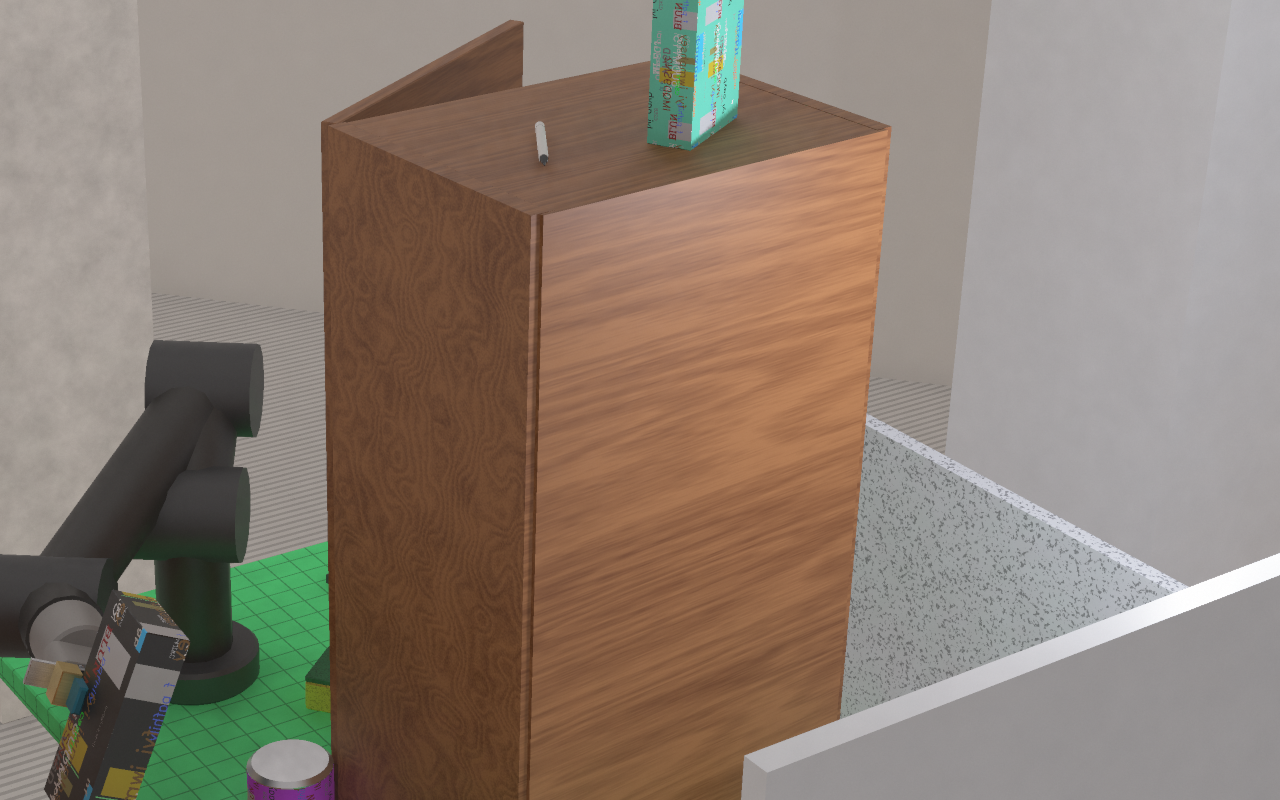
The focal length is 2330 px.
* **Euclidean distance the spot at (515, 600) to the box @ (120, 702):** 0.35m
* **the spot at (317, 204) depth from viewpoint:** 5.43m
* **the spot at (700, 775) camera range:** 1.94m
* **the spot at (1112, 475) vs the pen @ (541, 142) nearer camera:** the pen @ (541, 142)
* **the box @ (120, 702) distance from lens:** 1.84m
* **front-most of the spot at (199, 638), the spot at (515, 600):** the spot at (515, 600)
